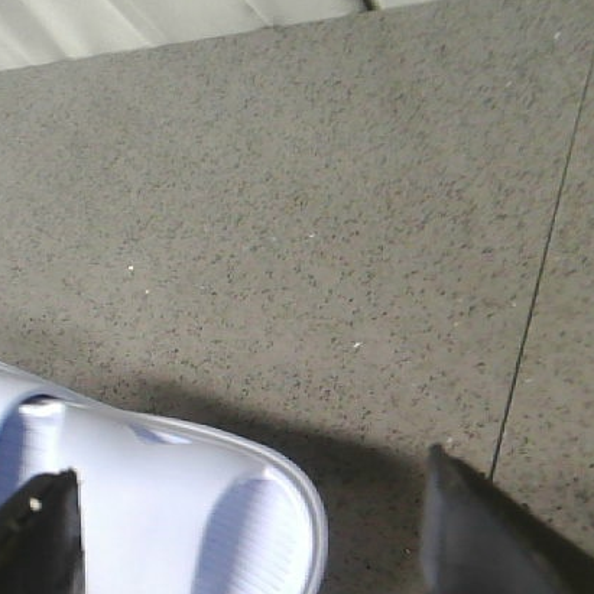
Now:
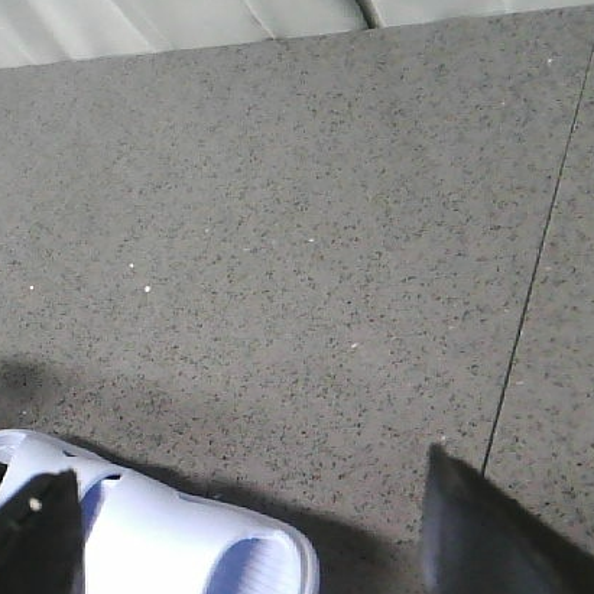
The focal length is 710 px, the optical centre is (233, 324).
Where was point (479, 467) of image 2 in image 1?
[487, 470]
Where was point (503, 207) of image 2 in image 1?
[509, 194]
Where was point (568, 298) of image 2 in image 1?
[579, 289]
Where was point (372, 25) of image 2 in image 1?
[371, 7]
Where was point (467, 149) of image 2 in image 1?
[470, 134]
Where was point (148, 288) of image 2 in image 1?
[147, 290]
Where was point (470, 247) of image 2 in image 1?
[475, 238]
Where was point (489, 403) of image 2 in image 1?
[497, 403]
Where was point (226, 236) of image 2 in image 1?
[225, 234]
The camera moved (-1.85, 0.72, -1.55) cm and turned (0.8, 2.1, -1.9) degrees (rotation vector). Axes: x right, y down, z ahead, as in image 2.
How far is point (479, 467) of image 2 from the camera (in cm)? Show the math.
In image 1: (487, 470)
Lens distortion: small
With the camera's turn undone = (487, 470) rotated by (-0.8, -2.1, 1.9) degrees = (454, 486)
Shift in x = 454 − 479 = -25 px
Pixels from centre = 454 − 233 = 221 px
Depth = (focal length × move right − pixels from centre × move ahead) / shift = (710 × (-1.85) − 221 × (-1.55)) / (-25) = (-1313.5 − (-342.55)) / (-25) = -970.95 / (-25) = 38.8 cm
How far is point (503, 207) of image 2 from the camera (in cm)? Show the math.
In image 1: (509, 194)
Lens distortion: small
With the camera's turn undone = (509, 194) rotated by (-0.8, -2.1, 1.9) degrees = (483, 215)
Shift in x = 483 − 503 = -20 px
Pixels from centre = 483 − 233 = 250 px
Depth = (focal length × move right − pixels from centre × move ahead) / shift = (710 × (-1.85) − 250 × (-1.55)) / (-20) = (-1313.5 − (-387.5)) / (-20) = -926 / (-20) = 46.3 cm
